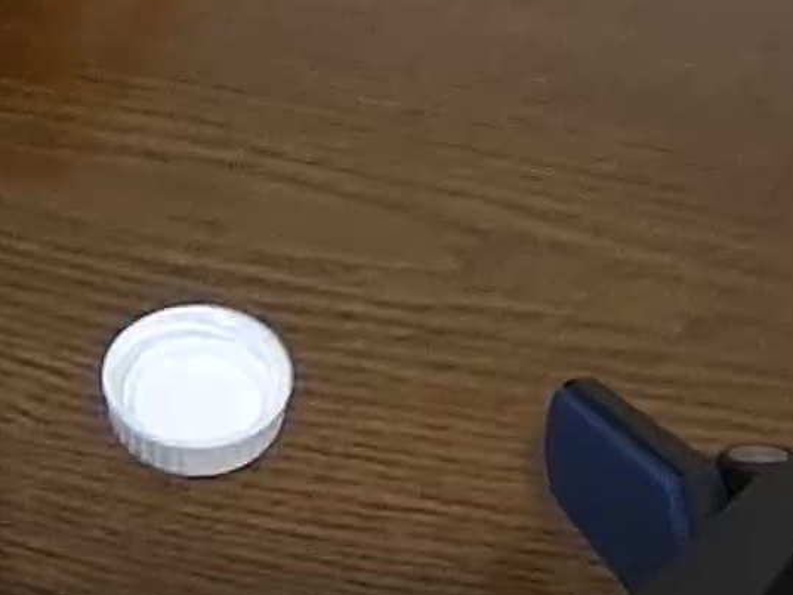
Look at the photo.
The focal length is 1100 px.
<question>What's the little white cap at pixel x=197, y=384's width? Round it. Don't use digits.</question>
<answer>three centimetres</answer>
